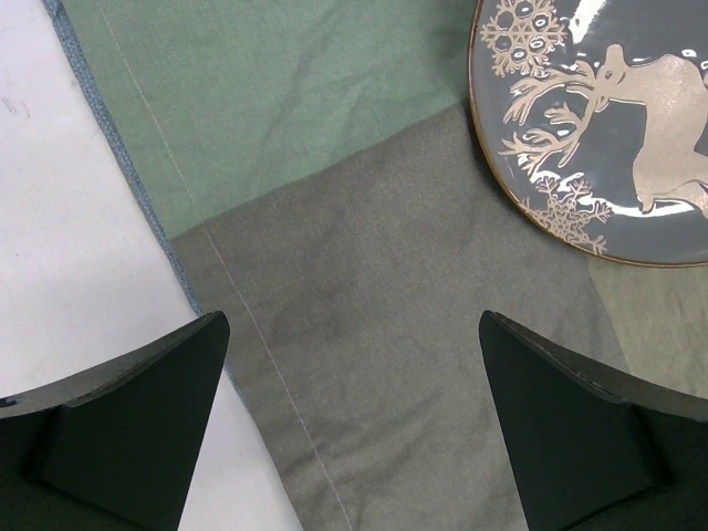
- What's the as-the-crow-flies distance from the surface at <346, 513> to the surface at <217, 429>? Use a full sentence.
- The direct distance between the surface at <346, 513> and the surface at <217, 429> works out to 8.2cm.
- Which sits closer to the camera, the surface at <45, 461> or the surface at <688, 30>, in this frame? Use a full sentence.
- Of the surface at <45, 461> and the surface at <688, 30>, the one in front from the camera's view is the surface at <45, 461>.
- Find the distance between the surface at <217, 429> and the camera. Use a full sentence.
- Looking through the camera, the surface at <217, 429> is about 23.4cm away.
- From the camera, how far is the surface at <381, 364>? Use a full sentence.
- The camera is separated from the surface at <381, 364> by 23.6cm.
